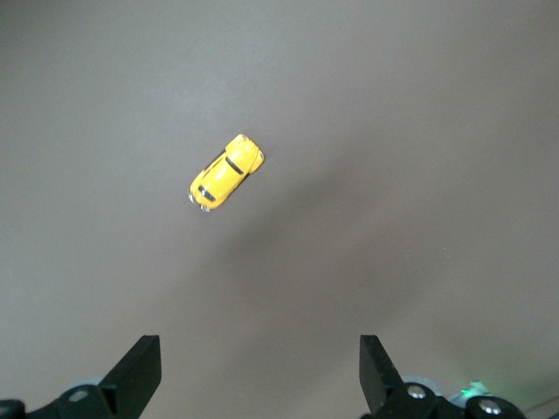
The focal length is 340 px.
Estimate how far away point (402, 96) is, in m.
0.462
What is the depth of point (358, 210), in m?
0.491
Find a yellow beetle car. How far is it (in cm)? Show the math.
Location: (241, 157)
Edges: (196, 203), (254, 144)
Apparent span = sqrt((254 - 196)^2 + (203 - 144)^2) = 83 px
Actual span ≈ 10.8 cm
Distance from the camera = focal length * actual span / apparent span = 340 * 10.8 / 83 = 44.2 cm
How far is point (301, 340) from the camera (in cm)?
52.5
